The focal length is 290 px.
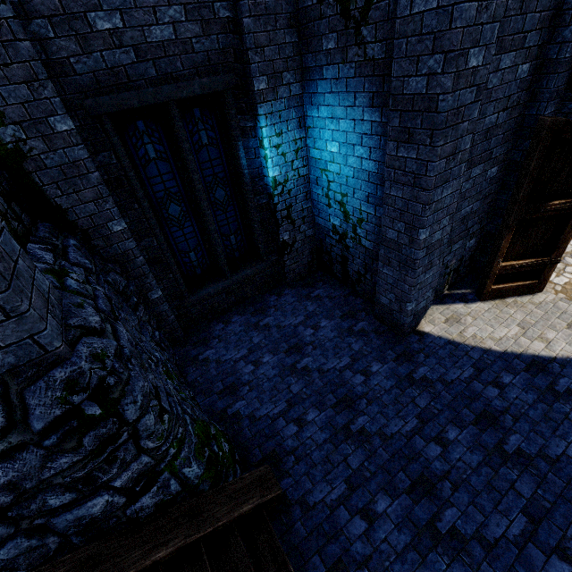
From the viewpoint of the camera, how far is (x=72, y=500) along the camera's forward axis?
2.46 meters

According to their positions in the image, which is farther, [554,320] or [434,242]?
[554,320]

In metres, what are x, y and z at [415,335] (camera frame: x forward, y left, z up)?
(5.78, -2.61, -1.00)

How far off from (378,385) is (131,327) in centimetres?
411

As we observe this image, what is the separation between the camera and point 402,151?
3.99 meters

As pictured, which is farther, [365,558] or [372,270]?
[372,270]

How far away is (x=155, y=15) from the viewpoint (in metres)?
4.01

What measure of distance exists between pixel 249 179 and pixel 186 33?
7.65 ft

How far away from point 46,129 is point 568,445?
325 inches

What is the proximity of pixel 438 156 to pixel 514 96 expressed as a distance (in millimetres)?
2255

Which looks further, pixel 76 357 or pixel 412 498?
pixel 412 498

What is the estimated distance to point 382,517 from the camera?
363 centimetres

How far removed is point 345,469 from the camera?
411 cm

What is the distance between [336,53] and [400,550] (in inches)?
273

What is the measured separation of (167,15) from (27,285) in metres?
4.32

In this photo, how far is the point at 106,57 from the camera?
12.9 ft

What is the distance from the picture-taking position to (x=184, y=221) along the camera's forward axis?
592 cm

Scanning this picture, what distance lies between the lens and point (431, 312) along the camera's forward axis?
621cm

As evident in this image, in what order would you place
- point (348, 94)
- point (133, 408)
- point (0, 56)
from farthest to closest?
point (348, 94) → point (0, 56) → point (133, 408)

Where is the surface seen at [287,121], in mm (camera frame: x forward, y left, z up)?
(5477, -26, 3140)

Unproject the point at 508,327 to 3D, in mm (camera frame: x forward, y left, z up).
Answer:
(5633, -4374, -819)

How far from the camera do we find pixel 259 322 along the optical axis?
668 cm

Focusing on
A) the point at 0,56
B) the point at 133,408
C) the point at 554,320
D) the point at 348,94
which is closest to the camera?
the point at 133,408
